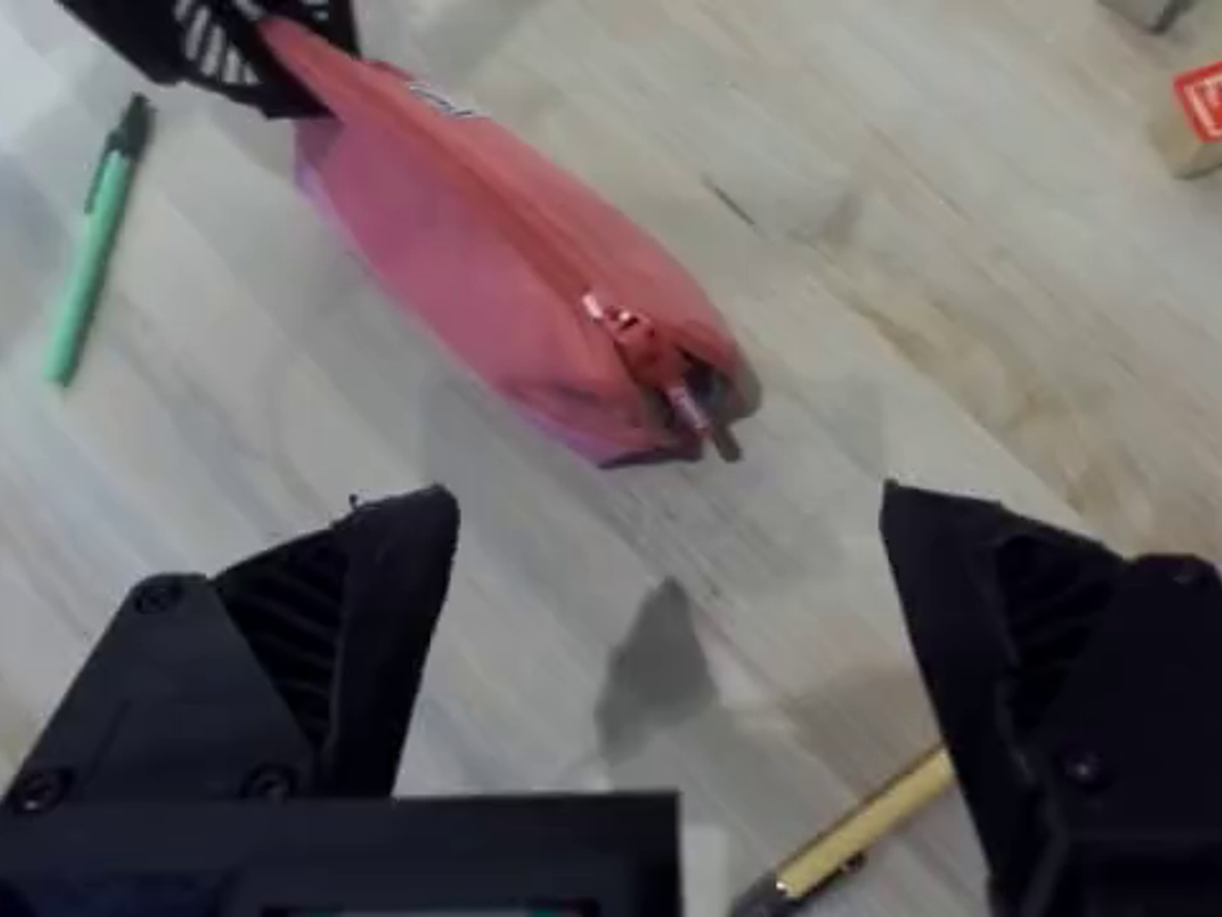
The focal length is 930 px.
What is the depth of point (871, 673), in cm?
36.1
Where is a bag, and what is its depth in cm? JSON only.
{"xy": [528, 271], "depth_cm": 32.3}
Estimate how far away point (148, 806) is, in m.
0.102
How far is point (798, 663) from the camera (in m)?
0.367
